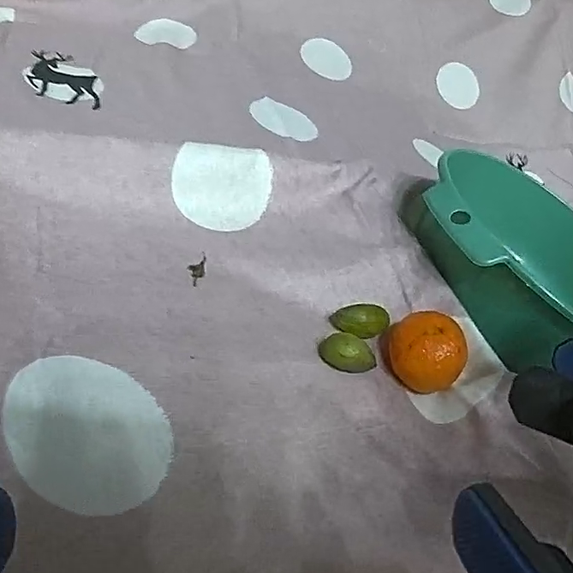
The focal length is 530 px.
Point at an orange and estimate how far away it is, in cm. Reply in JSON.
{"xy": [426, 345], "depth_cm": 25.6}
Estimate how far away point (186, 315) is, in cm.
25.5
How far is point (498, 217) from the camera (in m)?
0.41
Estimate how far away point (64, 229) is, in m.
0.26
